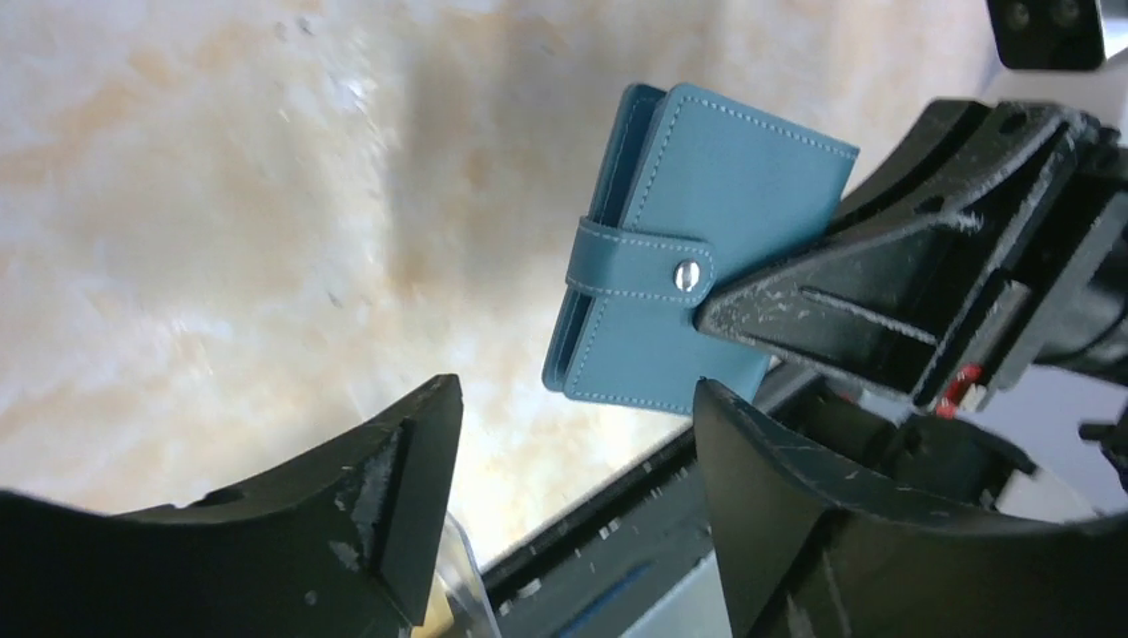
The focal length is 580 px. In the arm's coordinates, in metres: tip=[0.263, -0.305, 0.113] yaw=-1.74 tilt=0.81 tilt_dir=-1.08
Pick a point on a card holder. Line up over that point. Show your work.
Card holder: pixel (722, 180)
Going straight down, the gripper lands at: (405, 288)
Offset right in the image ~ 0.064 m
Offset up in the image ~ 0.047 m
Image right, in the arm's axes = (cos(yaw), sin(yaw)) = (cos(-1.74), sin(-1.74)) = (-0.168, -0.986)
Image up, in the arm's axes = (-sin(yaw), cos(yaw)) = (0.986, -0.168)
Move = offset right * image right + offset up * image up = 0.064 * (-0.168, -0.986) + 0.047 * (0.986, -0.168) = (0.036, -0.071) m
New position = tip + move = (0.263, -0.305) + (0.036, -0.071) = (0.299, -0.376) m
Distance to move = sqrt(0.036**2 + (-0.071)**2) = 0.080 m
Lined up before the move (within 0.02 m)? 0.080 >= 0.02, so no
